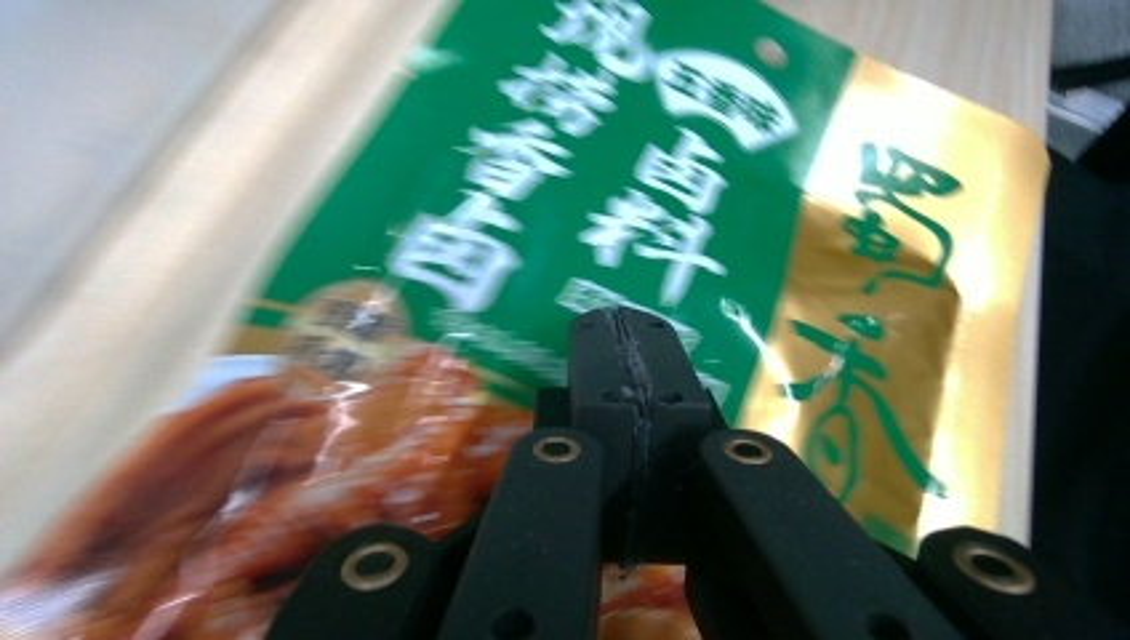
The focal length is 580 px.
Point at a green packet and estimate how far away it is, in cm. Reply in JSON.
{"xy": [656, 156], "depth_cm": 14.7}
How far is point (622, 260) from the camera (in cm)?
13.5
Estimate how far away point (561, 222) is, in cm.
13.7
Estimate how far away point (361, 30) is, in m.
0.159
